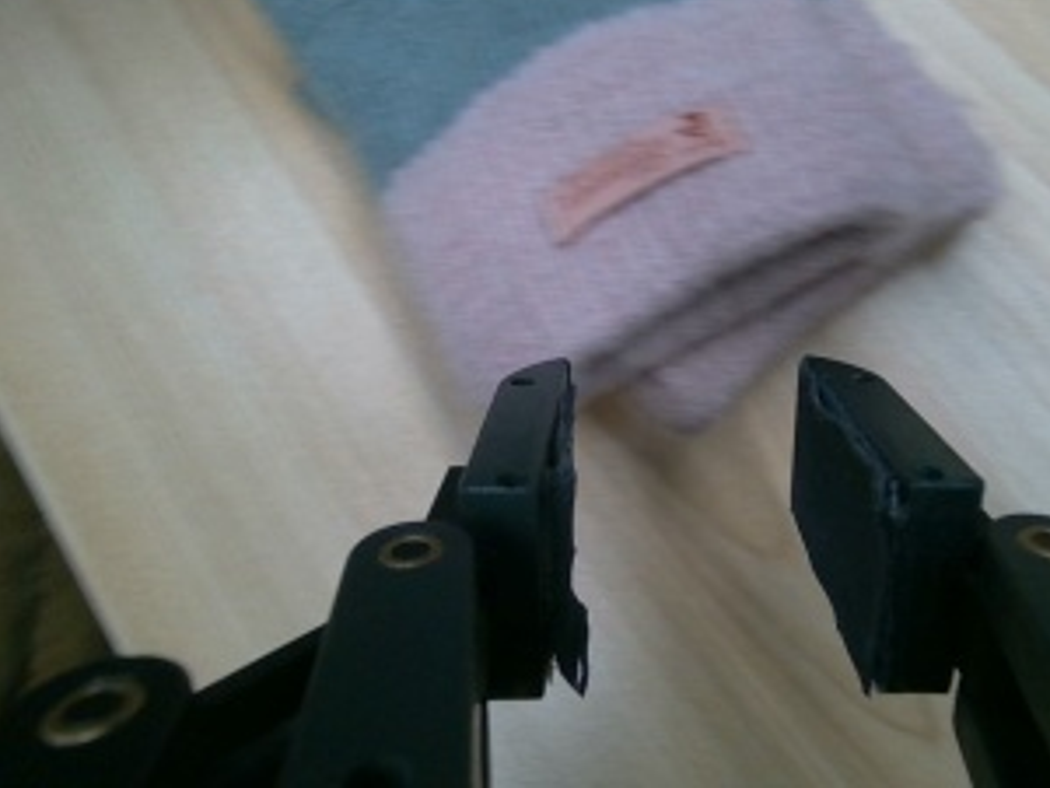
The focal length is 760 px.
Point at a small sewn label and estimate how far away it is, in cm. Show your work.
Location: (691, 138)
Opposite edges: (546, 217), (730, 121)
Span in the image = √((730 - 546)² + (217 - 121)²) = 208 px
Real span ≈ 3.3 cm
Depth = focal length · real span / span in the image = 760 · 3.3 / 208 = 12.1 cm
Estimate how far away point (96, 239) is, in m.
0.169
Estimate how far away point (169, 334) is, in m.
0.162
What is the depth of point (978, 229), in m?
0.147
